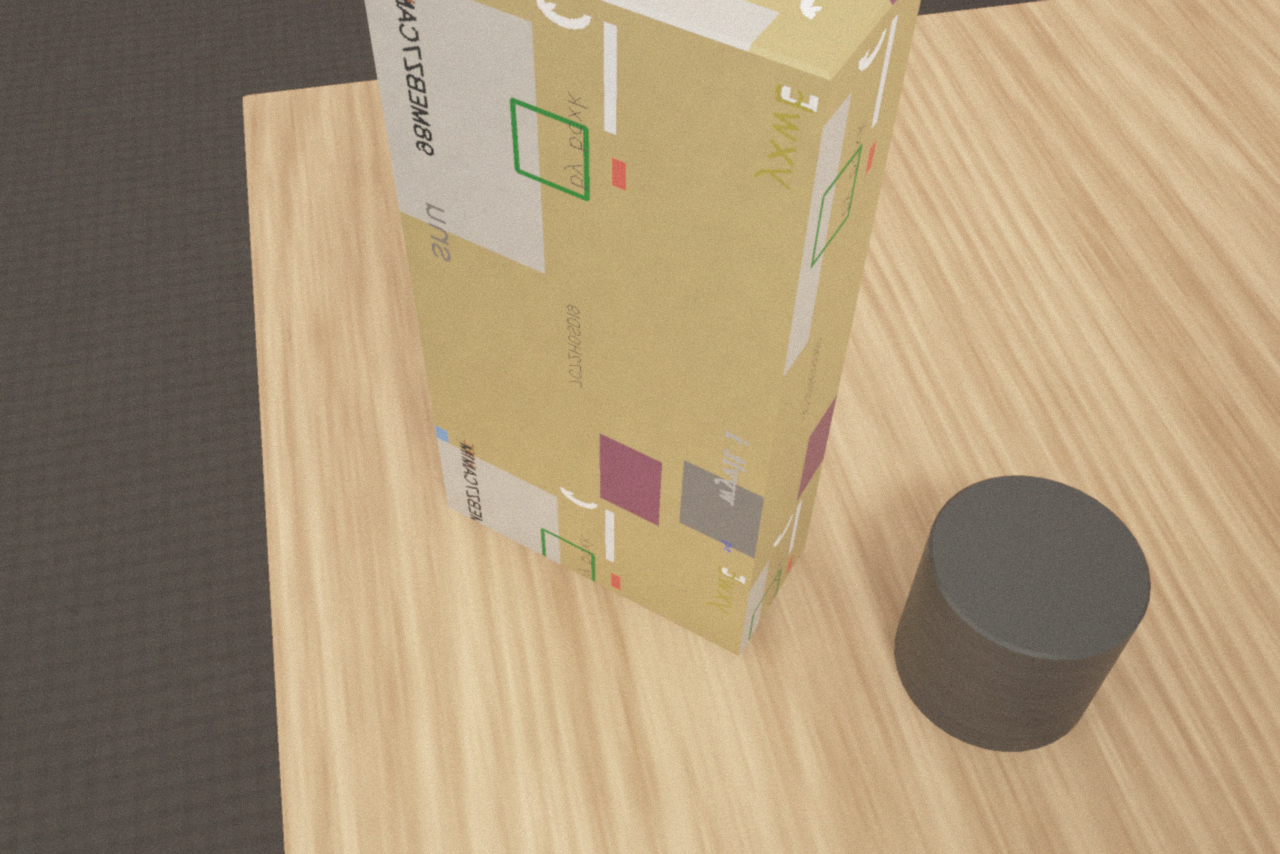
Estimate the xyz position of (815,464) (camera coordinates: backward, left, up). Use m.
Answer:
(-0.295, -0.040, -0.009)

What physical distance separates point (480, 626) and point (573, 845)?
60mm

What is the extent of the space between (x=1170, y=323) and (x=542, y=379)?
0.214 meters

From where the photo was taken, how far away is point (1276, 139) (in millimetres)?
443

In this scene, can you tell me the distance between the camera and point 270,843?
104.2cm

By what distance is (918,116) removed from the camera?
0.447 m

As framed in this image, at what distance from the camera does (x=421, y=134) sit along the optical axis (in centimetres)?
23.8

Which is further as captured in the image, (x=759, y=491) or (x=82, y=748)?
(x=82, y=748)

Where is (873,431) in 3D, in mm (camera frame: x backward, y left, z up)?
(-357, -65, -1)

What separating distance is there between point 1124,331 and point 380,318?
0.222 meters

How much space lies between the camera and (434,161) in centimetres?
24.1

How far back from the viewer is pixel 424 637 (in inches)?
12.31

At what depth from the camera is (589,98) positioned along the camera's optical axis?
0.686 ft

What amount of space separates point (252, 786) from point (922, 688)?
2.956 feet

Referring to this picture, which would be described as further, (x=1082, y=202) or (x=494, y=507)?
(x=1082, y=202)

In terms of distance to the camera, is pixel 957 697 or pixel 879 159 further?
pixel 957 697

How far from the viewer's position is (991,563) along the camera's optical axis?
276 millimetres
